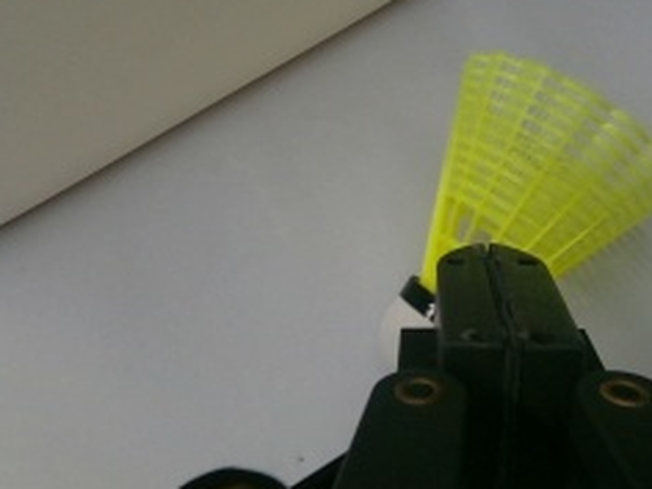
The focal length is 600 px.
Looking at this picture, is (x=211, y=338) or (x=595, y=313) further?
(x=211, y=338)

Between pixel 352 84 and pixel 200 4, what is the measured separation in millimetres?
59

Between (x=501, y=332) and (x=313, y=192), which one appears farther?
(x=313, y=192)

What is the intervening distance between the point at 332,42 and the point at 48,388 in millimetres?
153

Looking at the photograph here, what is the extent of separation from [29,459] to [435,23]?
0.20m

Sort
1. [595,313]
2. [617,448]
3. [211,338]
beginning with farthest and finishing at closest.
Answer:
[211,338] → [595,313] → [617,448]

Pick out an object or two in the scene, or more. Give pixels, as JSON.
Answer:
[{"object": "shuttlecock", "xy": [551, 178]}]

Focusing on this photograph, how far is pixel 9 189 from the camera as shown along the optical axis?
0.21 metres

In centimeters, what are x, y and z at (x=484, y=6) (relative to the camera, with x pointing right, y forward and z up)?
(6.0, 21.9, 9.0)

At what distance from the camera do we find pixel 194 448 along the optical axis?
0.18 metres

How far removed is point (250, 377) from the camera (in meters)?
0.18

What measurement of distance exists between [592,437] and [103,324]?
176mm

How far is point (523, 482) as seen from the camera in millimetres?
73

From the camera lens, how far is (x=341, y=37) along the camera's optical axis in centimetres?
23.1

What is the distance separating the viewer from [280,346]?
0.18 metres

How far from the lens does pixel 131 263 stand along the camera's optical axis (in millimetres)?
214

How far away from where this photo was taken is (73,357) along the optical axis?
0.670ft

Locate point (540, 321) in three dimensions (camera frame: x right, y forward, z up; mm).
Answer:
(29, 77, -10)
